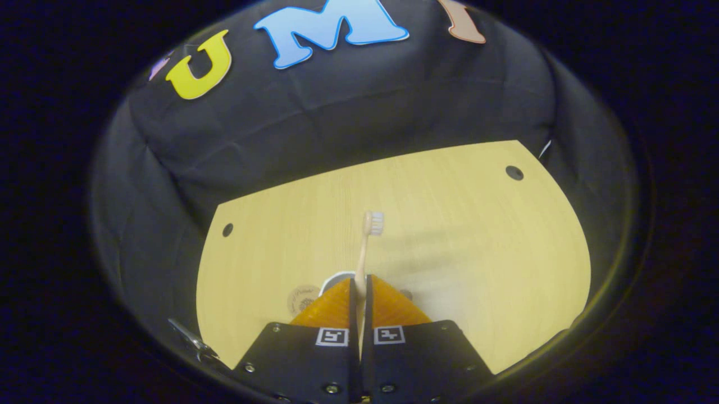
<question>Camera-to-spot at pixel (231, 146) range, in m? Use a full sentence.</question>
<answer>The estimated depth of the spot at pixel (231, 146) from the camera is 0.524 m.</answer>
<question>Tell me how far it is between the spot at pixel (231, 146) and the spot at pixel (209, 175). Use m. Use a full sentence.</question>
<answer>The spot at pixel (231, 146) and the spot at pixel (209, 175) sit about 0.241 m from each other.</answer>
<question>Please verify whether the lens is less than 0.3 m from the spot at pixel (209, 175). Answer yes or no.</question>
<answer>No.</answer>
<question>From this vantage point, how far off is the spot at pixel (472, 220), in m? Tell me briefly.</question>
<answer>The depth of the spot at pixel (472, 220) is 0.330 m.</answer>
